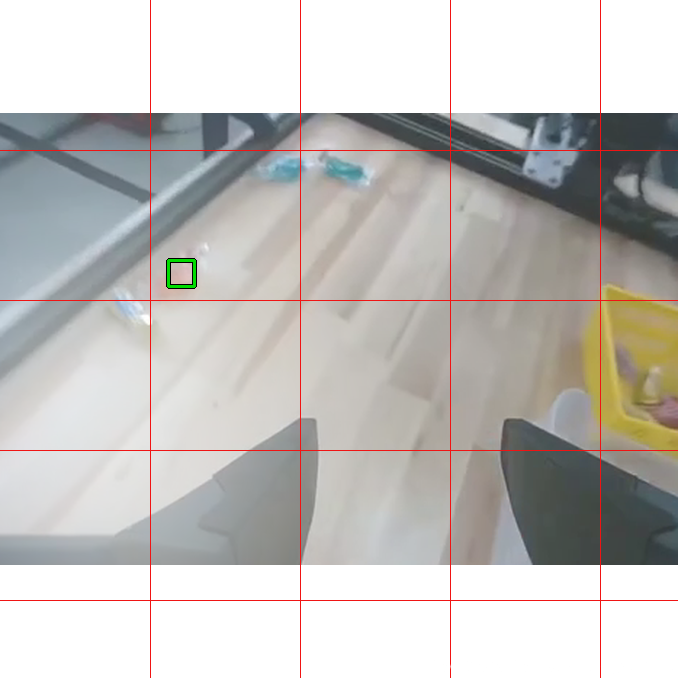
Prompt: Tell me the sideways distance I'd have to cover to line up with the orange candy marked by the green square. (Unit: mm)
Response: left: 173 millimetres

